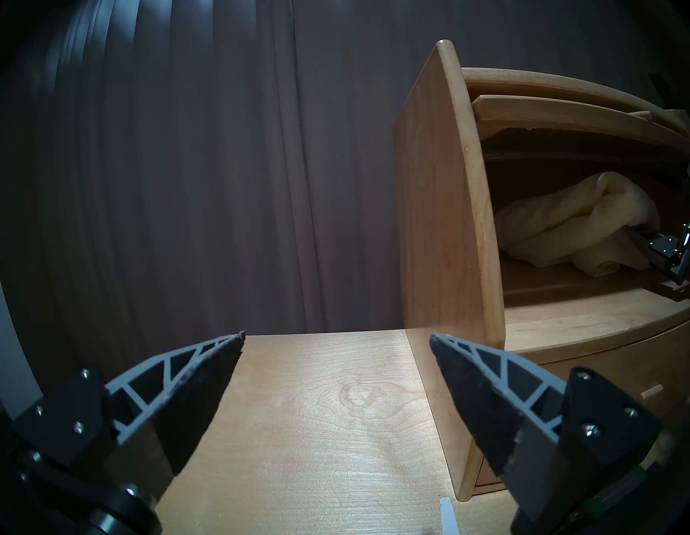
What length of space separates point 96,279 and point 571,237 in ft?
5.765

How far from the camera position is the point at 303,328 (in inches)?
43.78

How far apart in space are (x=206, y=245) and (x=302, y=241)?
411 millimetres

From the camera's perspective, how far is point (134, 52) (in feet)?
2.995

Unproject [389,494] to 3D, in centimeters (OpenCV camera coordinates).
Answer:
(4.6, 22.2, 22.4)

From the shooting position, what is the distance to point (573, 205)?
0.238 meters

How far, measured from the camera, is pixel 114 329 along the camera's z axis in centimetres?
120.4

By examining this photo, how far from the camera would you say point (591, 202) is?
8.95 inches

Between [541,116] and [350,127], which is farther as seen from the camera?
[350,127]

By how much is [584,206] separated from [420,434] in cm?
30.9

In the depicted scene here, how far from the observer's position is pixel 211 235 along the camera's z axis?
1.056 m

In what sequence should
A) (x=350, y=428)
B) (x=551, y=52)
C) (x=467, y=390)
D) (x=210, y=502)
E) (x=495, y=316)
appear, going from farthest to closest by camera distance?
1. (x=551, y=52)
2. (x=350, y=428)
3. (x=210, y=502)
4. (x=495, y=316)
5. (x=467, y=390)

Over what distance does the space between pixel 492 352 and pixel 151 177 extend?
1350mm

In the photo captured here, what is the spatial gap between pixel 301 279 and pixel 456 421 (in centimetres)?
90.2

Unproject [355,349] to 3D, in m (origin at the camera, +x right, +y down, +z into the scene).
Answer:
(0.025, 0.149, 0.466)

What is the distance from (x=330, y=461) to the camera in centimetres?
26.6

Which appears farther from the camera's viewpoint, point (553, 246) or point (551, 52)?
point (551, 52)

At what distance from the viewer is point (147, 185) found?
1.036 m

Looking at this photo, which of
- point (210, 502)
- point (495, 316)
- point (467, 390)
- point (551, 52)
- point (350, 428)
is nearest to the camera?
point (467, 390)

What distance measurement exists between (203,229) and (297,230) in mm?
401

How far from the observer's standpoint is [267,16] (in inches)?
33.72

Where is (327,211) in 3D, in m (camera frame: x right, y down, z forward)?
(-0.055, -0.215, 1.021)

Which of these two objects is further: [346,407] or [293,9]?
[293,9]
